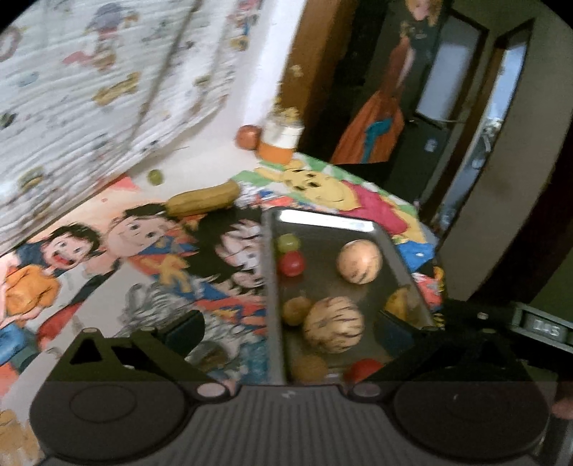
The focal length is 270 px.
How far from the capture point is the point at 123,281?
0.22 m

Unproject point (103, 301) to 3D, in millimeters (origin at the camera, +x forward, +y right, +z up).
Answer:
(198, -172, -49)

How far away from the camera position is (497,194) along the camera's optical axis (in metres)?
1.06

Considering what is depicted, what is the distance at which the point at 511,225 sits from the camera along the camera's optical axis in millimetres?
882

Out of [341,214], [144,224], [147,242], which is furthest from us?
[341,214]

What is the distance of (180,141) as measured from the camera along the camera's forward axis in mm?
444

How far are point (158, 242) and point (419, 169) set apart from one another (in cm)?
195.7

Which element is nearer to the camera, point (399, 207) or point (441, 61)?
point (399, 207)

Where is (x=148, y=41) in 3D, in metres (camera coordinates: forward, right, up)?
(0.217, -0.174, 0.256)

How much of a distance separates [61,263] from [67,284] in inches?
1.31

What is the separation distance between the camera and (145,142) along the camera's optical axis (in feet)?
1.09

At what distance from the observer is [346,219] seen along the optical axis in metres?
0.42

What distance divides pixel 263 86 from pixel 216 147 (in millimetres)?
204

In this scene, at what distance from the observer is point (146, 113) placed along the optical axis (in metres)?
0.30

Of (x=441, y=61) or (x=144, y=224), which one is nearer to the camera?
(x=144, y=224)

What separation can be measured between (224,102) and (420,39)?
3.418 feet

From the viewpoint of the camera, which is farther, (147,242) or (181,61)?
(181,61)

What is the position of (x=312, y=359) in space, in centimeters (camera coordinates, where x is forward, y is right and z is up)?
(20.4, 1.9, -9.1)

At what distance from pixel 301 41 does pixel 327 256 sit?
517 millimetres

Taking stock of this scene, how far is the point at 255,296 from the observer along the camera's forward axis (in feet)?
0.89

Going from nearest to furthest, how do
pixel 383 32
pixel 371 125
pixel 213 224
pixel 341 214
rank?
pixel 213 224 → pixel 341 214 → pixel 383 32 → pixel 371 125

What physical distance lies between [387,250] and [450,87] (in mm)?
2328

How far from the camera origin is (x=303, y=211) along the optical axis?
16.10 inches
